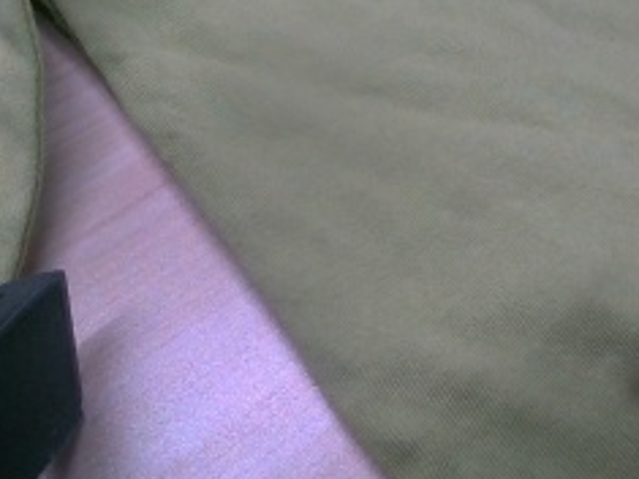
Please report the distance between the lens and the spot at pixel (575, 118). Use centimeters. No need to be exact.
Around 13 centimeters.
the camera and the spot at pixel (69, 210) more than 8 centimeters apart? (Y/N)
Y.
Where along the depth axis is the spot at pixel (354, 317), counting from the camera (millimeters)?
Close to 103 millimeters.
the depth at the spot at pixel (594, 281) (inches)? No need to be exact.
That's 4 inches.
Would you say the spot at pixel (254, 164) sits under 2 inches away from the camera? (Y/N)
N.
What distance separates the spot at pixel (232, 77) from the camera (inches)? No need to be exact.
Close to 5 inches.
